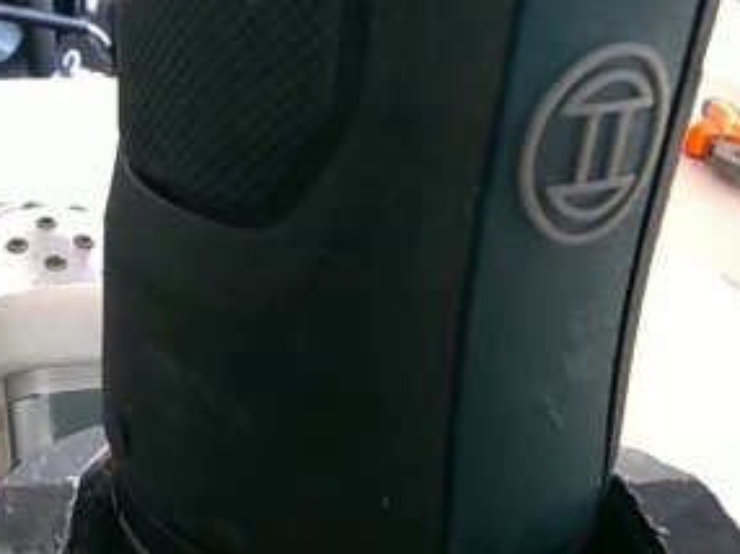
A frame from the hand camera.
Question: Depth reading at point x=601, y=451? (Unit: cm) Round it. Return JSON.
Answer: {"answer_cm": 7}

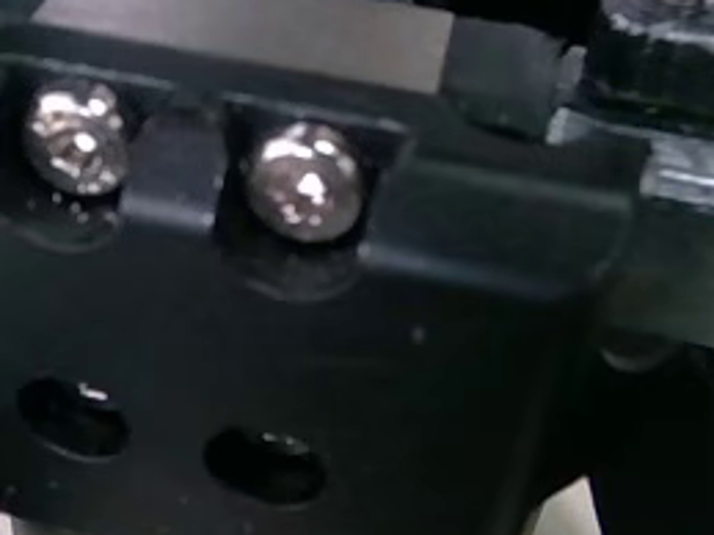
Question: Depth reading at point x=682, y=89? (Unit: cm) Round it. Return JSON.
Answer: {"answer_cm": 6}

